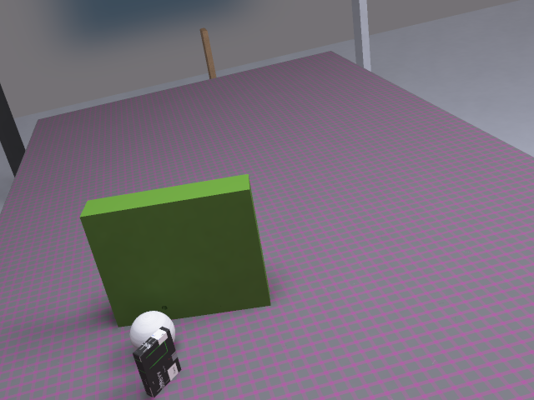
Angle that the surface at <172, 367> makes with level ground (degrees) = 90
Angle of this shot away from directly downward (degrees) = 62
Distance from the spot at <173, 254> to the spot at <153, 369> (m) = 0.147
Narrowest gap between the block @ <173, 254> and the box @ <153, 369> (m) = 0.090
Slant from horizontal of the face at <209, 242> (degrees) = 90
